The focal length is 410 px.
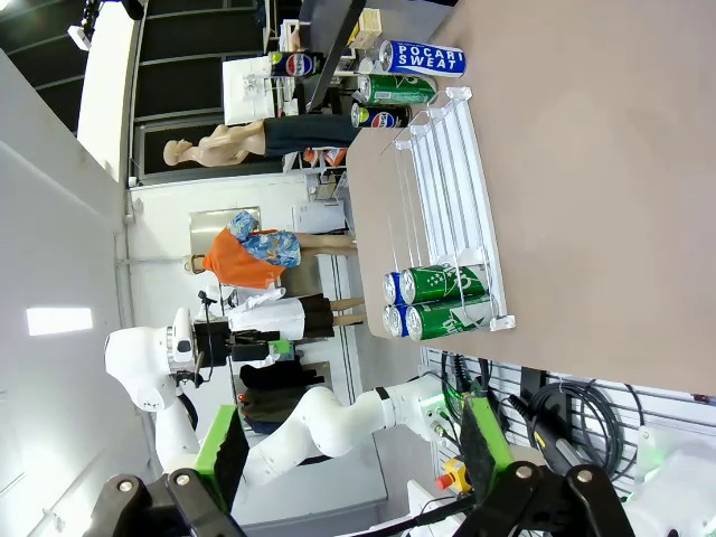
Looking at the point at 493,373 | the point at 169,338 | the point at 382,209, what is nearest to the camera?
the point at 169,338

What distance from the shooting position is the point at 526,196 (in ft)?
1.665

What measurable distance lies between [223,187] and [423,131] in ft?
13.546

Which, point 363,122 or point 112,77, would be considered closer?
point 363,122

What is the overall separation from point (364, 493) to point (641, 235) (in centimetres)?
537.7

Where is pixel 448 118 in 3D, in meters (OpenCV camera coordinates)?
(0.154, -0.274, 0.653)

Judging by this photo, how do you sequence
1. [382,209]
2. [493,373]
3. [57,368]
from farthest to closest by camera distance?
[57,368] → [382,209] → [493,373]

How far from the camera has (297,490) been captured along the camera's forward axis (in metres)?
4.595

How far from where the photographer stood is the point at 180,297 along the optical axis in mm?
4218

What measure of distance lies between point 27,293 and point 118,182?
216.8 centimetres

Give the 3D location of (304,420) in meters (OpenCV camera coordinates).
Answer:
(-0.143, 0.382, 1.026)

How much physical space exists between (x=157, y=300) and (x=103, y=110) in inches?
87.98

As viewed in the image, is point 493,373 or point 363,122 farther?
point 493,373

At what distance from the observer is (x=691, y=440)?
15.01 inches

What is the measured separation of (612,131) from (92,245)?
3905 millimetres

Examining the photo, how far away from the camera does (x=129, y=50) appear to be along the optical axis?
142.25 inches

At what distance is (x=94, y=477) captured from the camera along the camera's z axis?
93.82 inches

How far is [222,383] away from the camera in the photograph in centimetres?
416.9

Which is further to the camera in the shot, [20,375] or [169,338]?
[20,375]

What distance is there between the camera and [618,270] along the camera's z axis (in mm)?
375

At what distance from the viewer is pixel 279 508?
4.511 m

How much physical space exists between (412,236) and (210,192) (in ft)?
13.285

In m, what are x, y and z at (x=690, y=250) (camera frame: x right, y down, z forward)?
(0.307, -0.024, 0.284)
